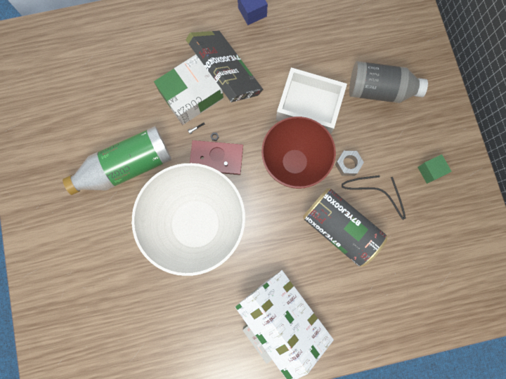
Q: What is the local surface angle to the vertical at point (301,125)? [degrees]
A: 20 deg
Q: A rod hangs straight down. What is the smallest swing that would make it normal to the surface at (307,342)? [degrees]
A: 46 deg
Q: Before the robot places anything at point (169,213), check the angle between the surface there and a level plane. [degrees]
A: 49 deg
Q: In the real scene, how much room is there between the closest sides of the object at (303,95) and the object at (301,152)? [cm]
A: 0.9 centimeters
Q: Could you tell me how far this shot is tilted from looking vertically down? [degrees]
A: 11 deg
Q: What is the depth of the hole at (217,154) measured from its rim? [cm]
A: 0.6 centimeters
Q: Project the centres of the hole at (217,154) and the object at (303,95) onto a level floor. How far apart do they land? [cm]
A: 18.3 centimeters
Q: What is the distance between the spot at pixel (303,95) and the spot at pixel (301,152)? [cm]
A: 10.2 centimeters
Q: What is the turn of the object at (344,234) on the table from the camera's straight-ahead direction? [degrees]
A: 49 deg
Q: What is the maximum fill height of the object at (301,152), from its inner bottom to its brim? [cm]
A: 6.2 centimeters
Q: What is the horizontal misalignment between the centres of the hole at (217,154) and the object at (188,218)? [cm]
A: 12.3 centimeters
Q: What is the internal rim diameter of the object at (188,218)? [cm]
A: 16.0 centimeters
